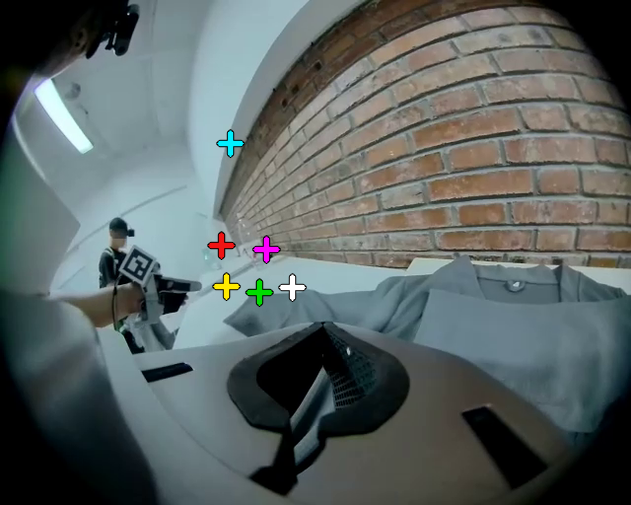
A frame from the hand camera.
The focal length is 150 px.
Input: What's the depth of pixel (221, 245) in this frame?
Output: Seen from the camera, pixel (221, 245) lies at a depth of 224.2 cm.
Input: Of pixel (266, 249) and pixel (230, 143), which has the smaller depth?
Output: Comparing how far pixel (266, 249) and pixel (230, 143) are from the camera, the nearer is pixel (230, 143).
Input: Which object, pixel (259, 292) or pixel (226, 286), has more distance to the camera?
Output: Of pixel (259, 292) and pixel (226, 286), the more remote from the camera is pixel (226, 286).
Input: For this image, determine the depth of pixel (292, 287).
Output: The distance from the camera to pixel (292, 287) is 44.4 cm.
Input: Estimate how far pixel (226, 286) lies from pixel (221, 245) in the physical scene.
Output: Pixel (221, 245) and pixel (226, 286) sit about 200.4 cm from each other.
